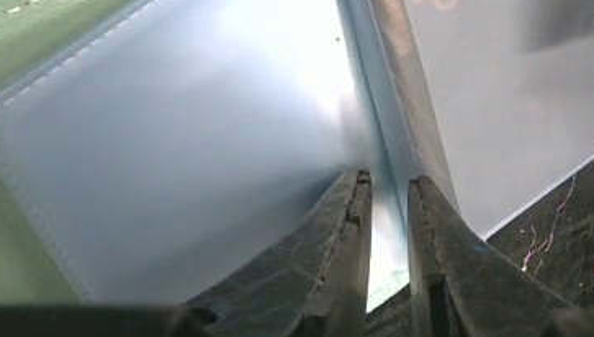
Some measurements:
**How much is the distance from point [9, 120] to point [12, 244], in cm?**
about 2.0 centimeters

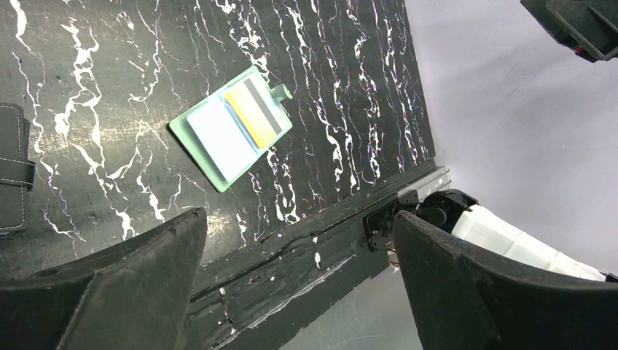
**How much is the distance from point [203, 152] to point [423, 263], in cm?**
about 32.0 centimeters

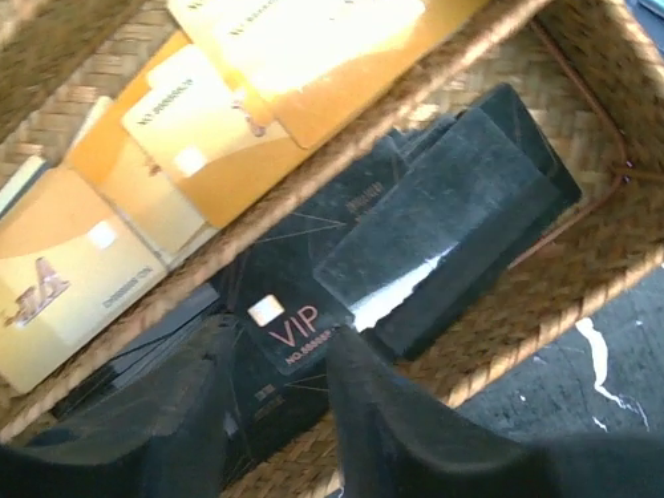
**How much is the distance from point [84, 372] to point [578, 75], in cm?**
about 19.7 centimeters

